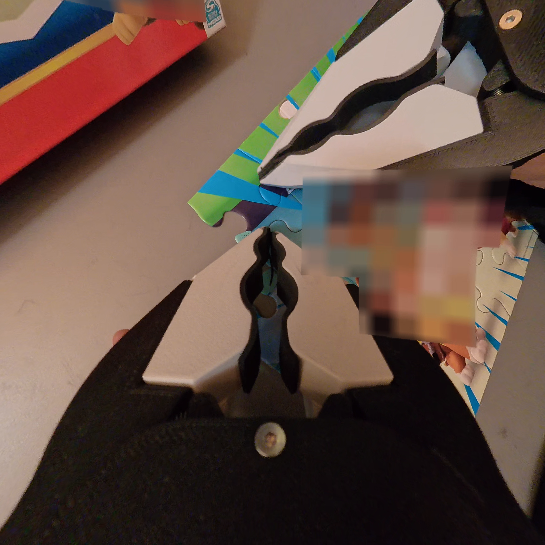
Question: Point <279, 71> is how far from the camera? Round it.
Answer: 17 centimeters.

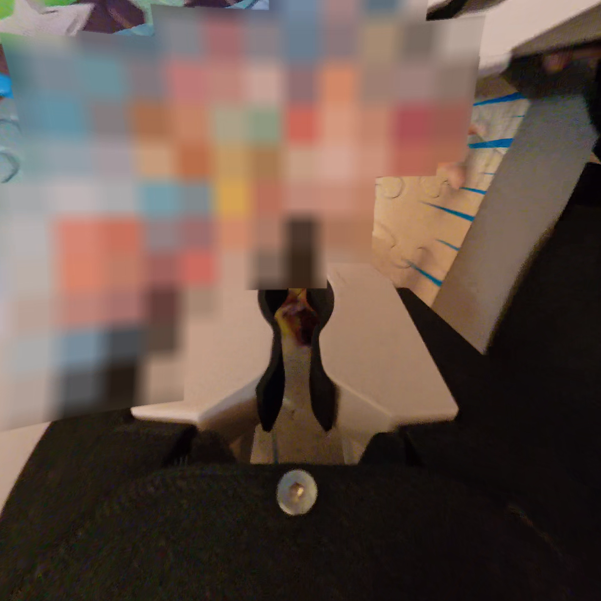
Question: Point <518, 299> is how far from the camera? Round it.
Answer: 19 centimeters.

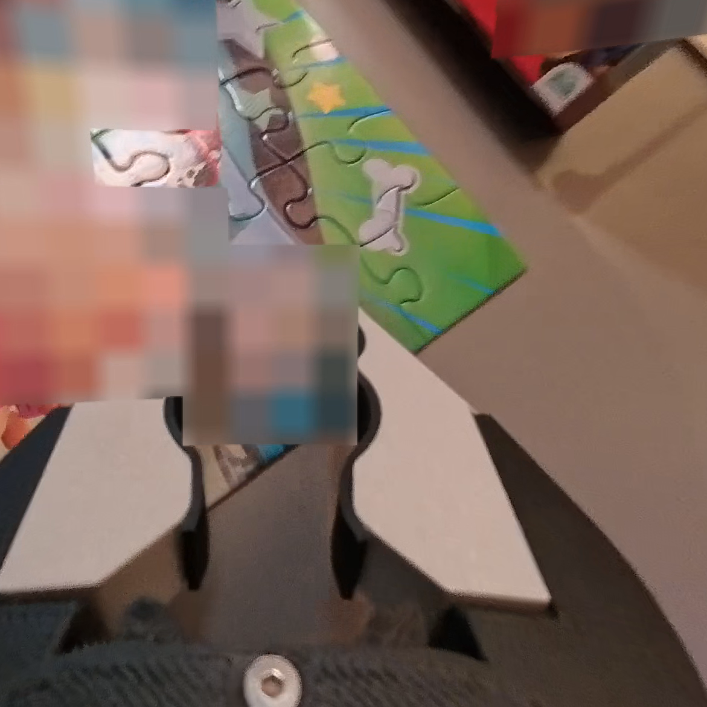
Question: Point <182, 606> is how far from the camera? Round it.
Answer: 13 centimeters.

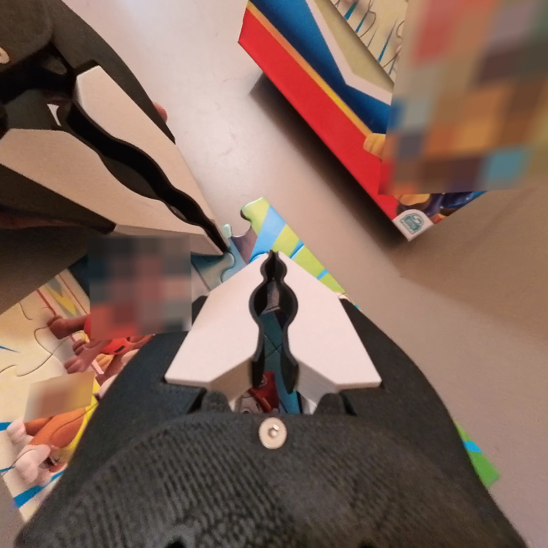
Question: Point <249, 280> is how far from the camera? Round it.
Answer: 10 centimeters.

